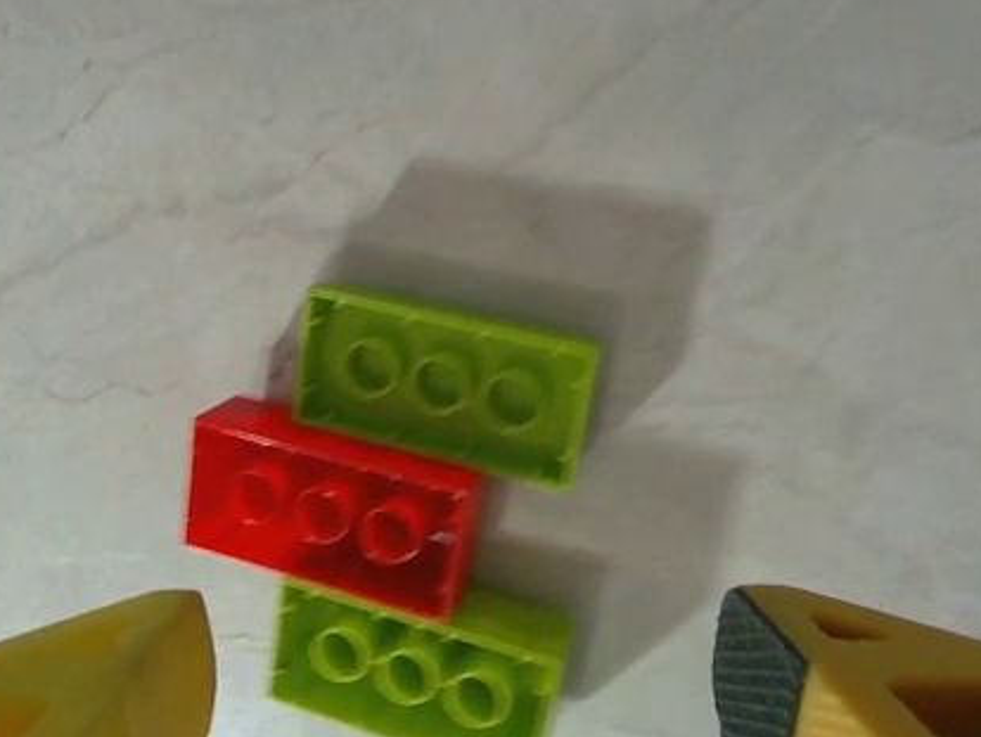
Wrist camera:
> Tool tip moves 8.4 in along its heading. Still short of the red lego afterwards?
no
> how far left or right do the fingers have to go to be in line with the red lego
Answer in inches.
Measured left/right from the fingertips, the red lego sits 0.9 in to the left.
